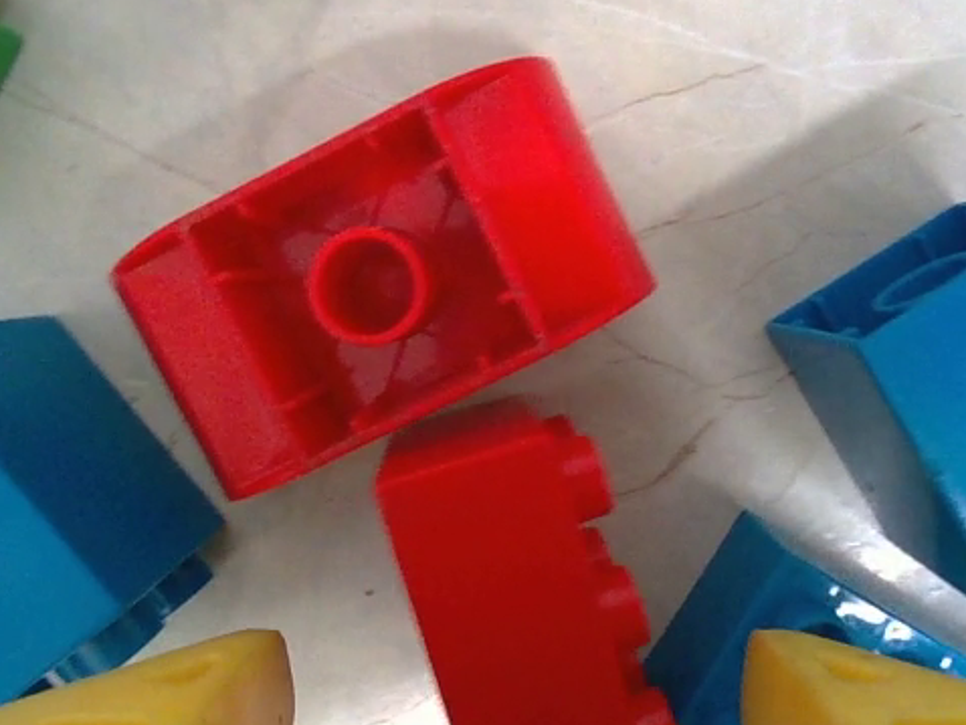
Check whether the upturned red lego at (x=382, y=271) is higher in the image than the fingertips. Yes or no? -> yes
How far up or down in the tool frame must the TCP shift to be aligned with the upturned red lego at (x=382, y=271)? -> up by 1.6 in
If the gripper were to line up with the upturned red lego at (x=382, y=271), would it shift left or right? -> left
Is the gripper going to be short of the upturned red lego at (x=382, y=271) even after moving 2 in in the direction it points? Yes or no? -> no
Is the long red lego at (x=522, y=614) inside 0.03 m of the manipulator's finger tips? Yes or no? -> yes
